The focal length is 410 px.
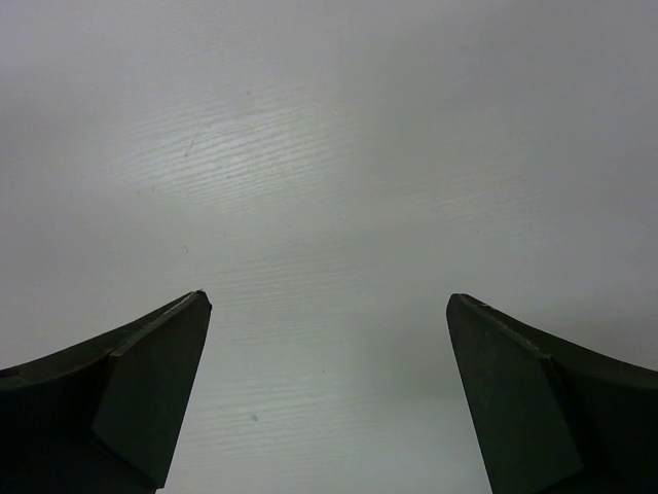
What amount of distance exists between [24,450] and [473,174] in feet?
0.813

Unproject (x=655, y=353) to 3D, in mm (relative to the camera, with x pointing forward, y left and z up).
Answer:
(238, -196, -64)

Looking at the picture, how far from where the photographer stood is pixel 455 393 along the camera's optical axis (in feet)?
0.857

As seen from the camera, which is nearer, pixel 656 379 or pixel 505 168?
pixel 656 379

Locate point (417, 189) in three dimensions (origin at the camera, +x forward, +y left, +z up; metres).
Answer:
(0.259, -0.059, 0.035)

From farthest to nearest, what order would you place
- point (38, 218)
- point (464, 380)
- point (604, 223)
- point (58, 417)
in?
point (38, 218) → point (604, 223) → point (464, 380) → point (58, 417)

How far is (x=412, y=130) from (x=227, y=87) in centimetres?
13.1

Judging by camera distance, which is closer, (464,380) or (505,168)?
(464,380)

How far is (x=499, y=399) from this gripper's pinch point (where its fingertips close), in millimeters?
66

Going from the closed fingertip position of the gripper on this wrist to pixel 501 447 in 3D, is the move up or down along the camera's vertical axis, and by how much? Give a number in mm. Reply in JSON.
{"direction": "down", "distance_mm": 31}

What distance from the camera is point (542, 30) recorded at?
0.790 feet

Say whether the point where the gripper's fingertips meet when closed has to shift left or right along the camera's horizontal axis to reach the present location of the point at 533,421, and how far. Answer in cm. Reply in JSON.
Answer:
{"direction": "right", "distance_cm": 4.5}

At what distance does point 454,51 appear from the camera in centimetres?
25.1

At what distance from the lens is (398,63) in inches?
10.15

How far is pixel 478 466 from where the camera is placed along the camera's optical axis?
0.261 m

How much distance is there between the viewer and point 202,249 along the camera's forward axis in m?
0.290

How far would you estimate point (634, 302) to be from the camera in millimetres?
238

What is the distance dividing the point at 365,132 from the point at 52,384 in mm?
230

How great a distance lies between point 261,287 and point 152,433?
0.180m

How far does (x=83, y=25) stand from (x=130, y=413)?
32.0cm

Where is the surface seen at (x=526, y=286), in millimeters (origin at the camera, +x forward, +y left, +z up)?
(250, -125, -26)

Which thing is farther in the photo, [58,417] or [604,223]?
[604,223]

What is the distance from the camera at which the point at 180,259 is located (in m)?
0.294

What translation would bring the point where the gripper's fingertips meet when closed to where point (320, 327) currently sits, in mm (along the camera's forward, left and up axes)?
(127, 4, -35)

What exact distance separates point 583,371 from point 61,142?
358 millimetres

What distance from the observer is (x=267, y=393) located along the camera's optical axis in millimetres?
286

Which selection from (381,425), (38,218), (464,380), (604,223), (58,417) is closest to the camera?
(58,417)
